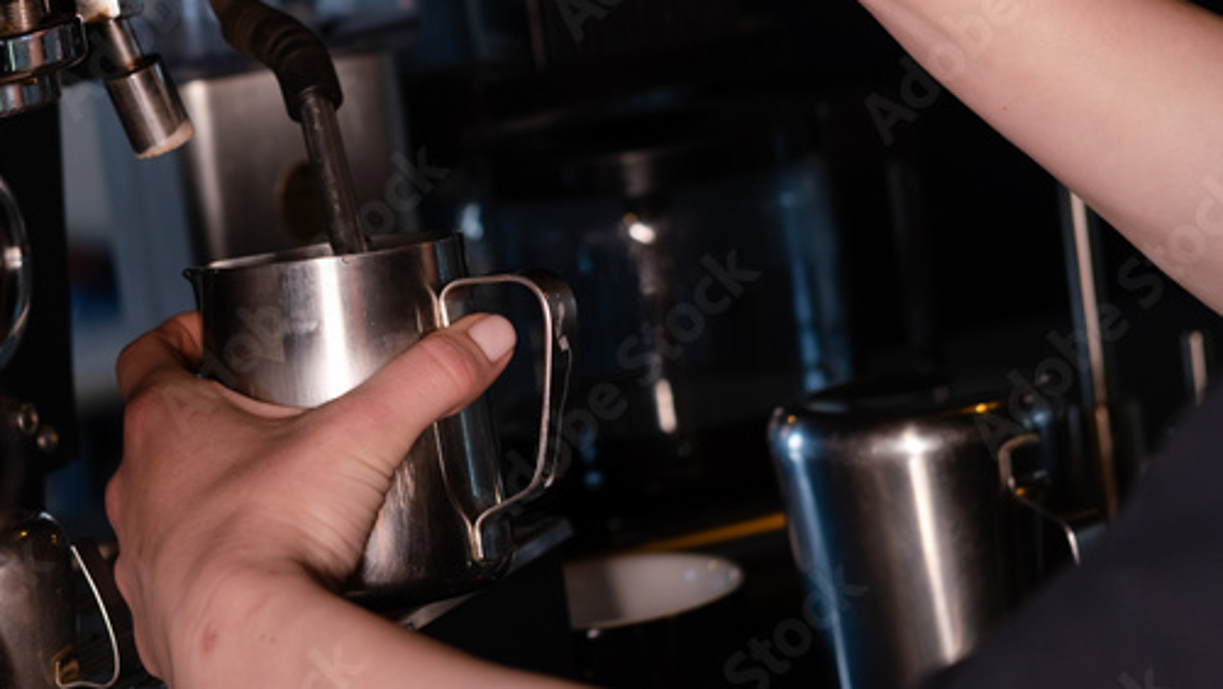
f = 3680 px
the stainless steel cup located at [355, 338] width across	3 inches.
